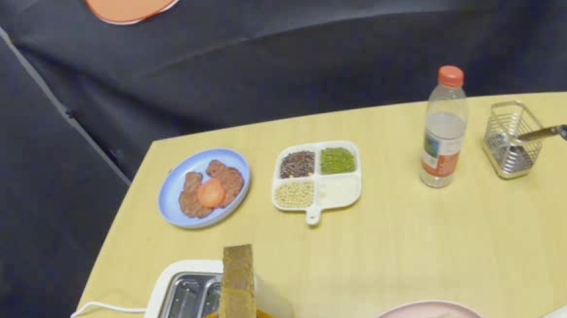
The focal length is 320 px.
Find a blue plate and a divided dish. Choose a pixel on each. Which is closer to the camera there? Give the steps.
Blue plate: at (173, 195), depth ≈ 64.3 cm
Divided dish: at (344, 188), depth ≈ 52.1 cm
Comparison: 52.1 < 64.3
Closer to the camera: divided dish
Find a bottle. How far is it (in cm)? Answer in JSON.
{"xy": [443, 132], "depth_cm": 37.9}
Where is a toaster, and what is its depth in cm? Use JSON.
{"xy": [187, 304], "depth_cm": 32.1}
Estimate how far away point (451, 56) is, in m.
0.612
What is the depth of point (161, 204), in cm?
61.7
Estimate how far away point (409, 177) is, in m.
0.503
